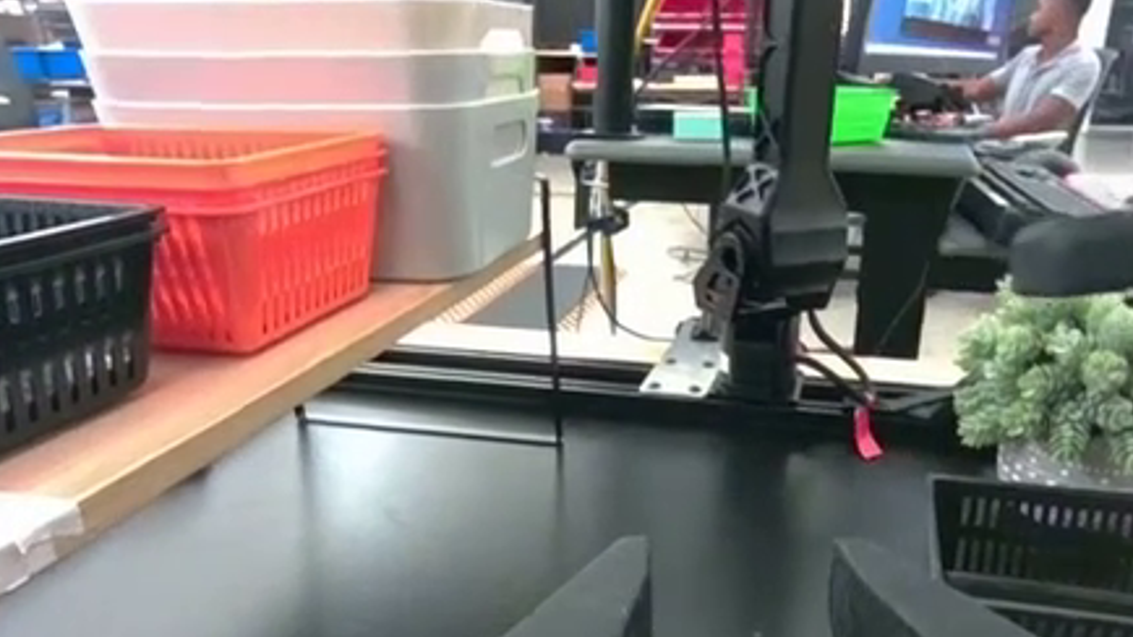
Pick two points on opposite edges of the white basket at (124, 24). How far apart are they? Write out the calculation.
True size ≈ 20.7 cm
Edges: (74, 23), (531, 23)
Apparent size = 531 − 74 = 457 px
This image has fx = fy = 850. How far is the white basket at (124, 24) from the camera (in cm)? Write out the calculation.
Depth = focal length × true size ÷ apparent size = 850 × 20.7 ÷ 457 = 38.5 cm
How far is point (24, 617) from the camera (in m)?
0.408
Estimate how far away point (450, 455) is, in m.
0.565
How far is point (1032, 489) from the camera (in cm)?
41.7
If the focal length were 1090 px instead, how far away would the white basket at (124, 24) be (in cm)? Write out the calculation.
Depth = focal length × true size ÷ apparent size = 1090 × 20.7 ÷ 457 = 49.4 cm
